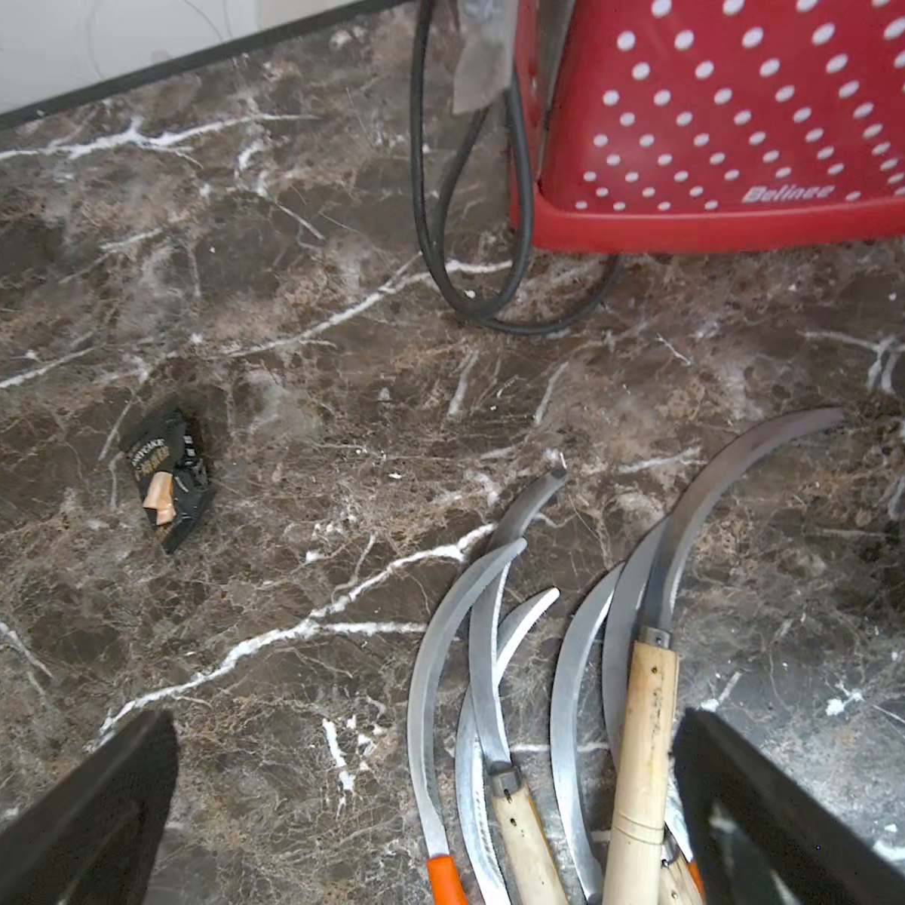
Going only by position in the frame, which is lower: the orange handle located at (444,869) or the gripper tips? the orange handle located at (444,869)
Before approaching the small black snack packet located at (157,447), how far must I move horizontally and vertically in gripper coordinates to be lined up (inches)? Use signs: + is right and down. [-6.6, 2.1]
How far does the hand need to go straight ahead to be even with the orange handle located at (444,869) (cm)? 8.7
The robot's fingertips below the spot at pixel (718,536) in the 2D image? yes
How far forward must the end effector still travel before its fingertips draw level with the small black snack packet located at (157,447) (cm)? 22.1
